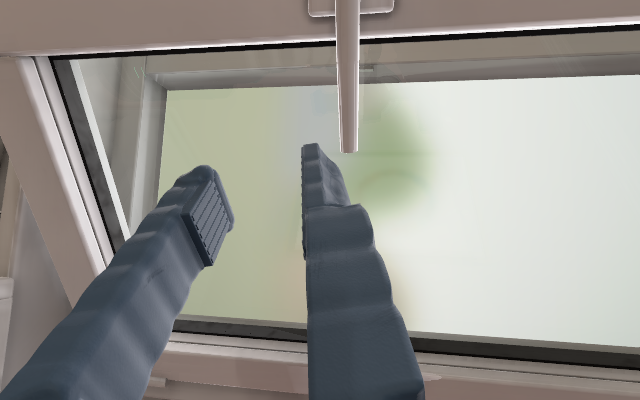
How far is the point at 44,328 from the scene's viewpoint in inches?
18.93

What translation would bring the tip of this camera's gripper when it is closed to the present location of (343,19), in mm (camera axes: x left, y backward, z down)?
(-25, -48, -114)

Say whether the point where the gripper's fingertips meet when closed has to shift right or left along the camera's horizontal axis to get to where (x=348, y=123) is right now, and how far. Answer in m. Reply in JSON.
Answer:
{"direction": "right", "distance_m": 0.031}

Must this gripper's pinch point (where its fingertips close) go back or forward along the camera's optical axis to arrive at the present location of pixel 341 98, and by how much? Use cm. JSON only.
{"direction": "forward", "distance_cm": 7.2}

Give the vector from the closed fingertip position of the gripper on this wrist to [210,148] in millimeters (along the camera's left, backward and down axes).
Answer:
(202, -454, -84)

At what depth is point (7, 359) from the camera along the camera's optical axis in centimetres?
43.2

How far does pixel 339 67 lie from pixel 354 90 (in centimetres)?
2.0

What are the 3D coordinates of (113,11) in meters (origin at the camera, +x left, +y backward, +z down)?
(0.190, -0.310, -0.174)

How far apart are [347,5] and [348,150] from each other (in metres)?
0.105

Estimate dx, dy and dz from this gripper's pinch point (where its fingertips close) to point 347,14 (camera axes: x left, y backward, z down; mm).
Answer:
(-27, -46, -117)

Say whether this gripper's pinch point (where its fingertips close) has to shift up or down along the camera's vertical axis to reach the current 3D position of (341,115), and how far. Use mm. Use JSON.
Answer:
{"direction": "up", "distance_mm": 53}

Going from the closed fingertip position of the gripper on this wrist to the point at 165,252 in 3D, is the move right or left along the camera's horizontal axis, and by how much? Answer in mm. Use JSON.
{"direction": "left", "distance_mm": 52}

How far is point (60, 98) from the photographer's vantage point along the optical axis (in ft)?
1.280

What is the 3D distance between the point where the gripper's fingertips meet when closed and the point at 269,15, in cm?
18.0

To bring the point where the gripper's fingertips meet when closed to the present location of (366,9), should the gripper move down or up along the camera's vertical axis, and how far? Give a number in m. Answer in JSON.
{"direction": "up", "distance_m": 0.139}

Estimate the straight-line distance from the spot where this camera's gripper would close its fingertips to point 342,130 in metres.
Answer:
0.097

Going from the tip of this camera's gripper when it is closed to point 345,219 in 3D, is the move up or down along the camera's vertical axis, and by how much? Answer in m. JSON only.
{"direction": "down", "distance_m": 0.021}

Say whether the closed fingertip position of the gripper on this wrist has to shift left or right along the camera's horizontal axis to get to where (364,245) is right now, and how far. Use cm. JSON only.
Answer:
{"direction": "right", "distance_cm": 2.1}

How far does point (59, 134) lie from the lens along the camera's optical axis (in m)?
0.393
